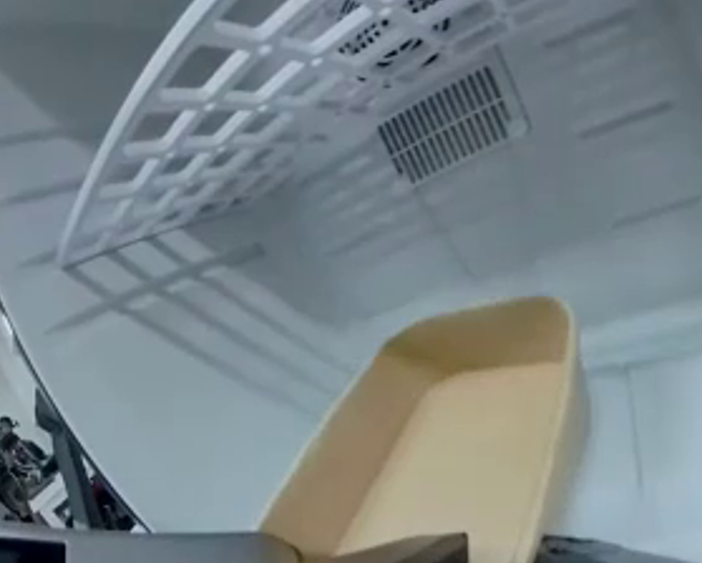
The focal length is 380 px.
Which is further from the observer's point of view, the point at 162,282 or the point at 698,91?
the point at 162,282

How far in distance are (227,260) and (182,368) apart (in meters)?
0.091

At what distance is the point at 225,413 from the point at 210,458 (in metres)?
0.032

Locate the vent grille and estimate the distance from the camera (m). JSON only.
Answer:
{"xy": [444, 116], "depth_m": 0.245}

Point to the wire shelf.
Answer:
(444, 38)

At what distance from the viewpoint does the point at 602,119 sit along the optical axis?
7.40 inches

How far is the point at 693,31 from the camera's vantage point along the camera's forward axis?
137mm

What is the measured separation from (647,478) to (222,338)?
0.277 metres

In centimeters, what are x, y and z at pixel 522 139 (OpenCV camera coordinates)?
(10.1, -9.4, 22.0)

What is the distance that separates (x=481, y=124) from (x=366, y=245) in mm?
125

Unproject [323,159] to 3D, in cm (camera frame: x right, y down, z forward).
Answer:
(-2.3, -9.2, 30.1)

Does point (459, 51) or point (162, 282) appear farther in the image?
point (162, 282)

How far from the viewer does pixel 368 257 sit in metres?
0.309

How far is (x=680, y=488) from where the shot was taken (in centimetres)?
9.5

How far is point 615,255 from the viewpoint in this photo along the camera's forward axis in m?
0.203

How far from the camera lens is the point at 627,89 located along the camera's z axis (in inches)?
6.86

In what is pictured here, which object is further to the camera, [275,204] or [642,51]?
[275,204]

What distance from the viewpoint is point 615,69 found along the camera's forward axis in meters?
0.176

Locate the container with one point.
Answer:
(444, 431)

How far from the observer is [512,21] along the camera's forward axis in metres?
0.197
